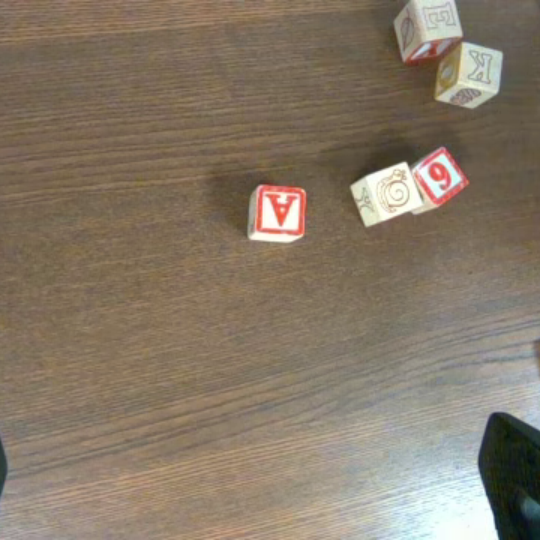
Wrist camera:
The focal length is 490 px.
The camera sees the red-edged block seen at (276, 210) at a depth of 29 centimeters.
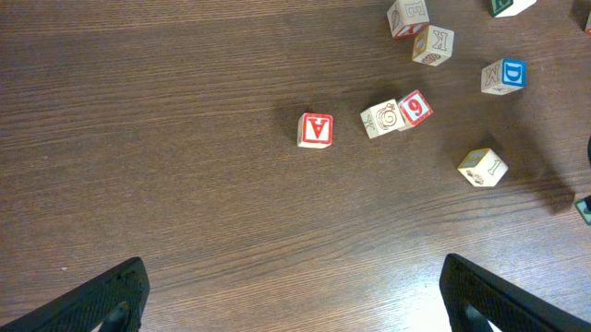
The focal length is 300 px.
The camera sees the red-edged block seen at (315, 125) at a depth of 29 centimeters.
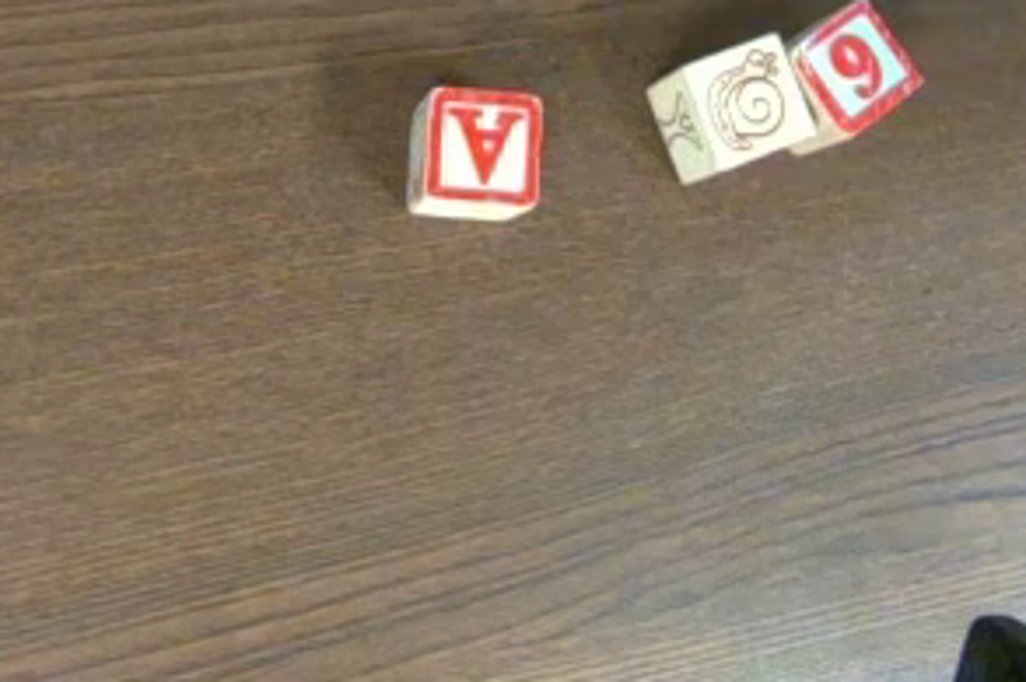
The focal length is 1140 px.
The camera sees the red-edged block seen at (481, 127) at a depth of 29 centimeters.
